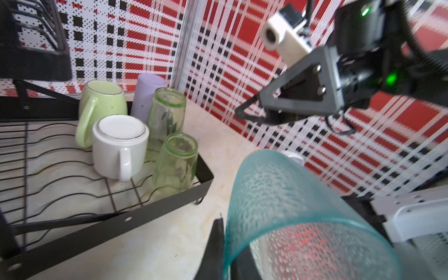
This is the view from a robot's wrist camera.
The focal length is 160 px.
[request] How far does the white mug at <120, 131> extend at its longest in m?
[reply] ~0.109 m
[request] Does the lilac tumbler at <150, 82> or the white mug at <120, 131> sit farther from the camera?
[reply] the lilac tumbler
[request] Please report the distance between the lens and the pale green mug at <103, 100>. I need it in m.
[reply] ~0.286 m
